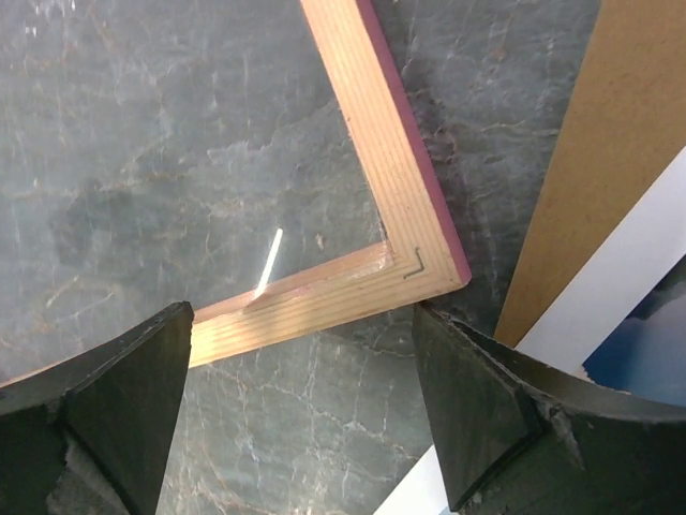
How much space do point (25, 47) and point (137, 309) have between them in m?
0.146

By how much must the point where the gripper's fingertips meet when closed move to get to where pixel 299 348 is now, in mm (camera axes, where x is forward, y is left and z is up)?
(28, 3, -17)

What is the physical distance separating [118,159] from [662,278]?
20.6 cm

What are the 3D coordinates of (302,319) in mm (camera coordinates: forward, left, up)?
(150, 13, -20)

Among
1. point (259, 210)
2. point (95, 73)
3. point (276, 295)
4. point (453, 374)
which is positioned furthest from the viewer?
point (95, 73)

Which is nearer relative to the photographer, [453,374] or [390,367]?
[453,374]

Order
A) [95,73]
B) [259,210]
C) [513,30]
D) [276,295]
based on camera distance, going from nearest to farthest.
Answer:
[513,30]
[276,295]
[259,210]
[95,73]

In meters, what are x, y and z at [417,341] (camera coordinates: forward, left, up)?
(0.145, -0.023, -0.026)

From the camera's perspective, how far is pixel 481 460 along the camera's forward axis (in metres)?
0.094

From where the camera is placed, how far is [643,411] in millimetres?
65

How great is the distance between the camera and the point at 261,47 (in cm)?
16.7

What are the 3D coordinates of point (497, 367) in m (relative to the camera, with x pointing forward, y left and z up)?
(0.092, -0.030, -0.021)

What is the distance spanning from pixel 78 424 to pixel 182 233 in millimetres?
130

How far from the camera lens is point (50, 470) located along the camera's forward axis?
63 millimetres

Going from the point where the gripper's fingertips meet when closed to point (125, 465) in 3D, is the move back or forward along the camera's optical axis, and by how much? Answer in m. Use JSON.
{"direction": "back", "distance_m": 0.058}

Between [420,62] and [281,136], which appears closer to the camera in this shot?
[420,62]

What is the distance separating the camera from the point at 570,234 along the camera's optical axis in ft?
0.433

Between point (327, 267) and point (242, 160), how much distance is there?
53mm

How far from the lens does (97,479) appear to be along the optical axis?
0.256 feet

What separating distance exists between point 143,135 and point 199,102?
3.4cm

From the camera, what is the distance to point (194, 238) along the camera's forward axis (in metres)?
0.191

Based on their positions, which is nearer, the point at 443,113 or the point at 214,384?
the point at 443,113

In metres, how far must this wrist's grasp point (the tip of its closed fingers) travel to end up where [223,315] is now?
0.033

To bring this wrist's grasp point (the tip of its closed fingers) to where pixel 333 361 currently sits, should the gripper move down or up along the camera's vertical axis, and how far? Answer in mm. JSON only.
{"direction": "down", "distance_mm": 21}

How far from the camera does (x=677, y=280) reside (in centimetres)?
12.4

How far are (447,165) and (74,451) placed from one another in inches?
4.80

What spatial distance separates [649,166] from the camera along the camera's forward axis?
4.85 inches
